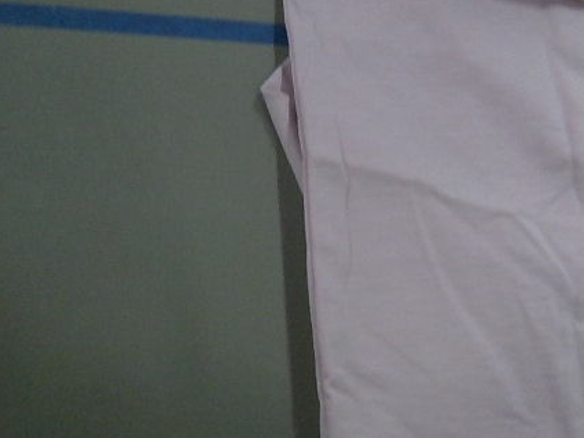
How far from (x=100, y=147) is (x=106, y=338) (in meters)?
0.070

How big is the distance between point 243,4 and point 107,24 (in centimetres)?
5.3

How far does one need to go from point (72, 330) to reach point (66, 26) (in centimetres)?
11.6

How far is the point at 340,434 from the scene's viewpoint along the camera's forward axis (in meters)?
0.210

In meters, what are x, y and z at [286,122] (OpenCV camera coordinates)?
(-0.002, -0.036, 0.247)

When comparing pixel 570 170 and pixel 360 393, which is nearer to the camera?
pixel 360 393

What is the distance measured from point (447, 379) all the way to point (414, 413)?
0.017 meters

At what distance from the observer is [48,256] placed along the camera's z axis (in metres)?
0.224

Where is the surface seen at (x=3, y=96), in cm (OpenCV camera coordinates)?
(-10.4, -4.4, 24.2)

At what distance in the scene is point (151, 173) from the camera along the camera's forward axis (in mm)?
237

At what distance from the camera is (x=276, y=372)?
21.7cm

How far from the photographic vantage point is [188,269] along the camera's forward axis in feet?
0.742

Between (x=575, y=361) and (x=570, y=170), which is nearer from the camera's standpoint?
(x=575, y=361)

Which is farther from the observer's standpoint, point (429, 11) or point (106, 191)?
point (429, 11)

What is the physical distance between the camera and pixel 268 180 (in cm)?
24.0

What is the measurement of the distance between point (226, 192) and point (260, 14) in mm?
78

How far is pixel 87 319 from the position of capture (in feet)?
0.715

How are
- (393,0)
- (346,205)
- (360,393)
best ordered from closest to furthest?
(360,393) → (346,205) → (393,0)

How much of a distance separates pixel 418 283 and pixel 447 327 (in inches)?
0.74

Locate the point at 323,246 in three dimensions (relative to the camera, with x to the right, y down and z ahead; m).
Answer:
(0.012, 0.010, 0.232)

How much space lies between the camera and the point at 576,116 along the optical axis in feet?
0.847

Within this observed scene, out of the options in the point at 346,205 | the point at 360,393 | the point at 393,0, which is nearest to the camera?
the point at 360,393

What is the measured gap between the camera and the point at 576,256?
0.237 m
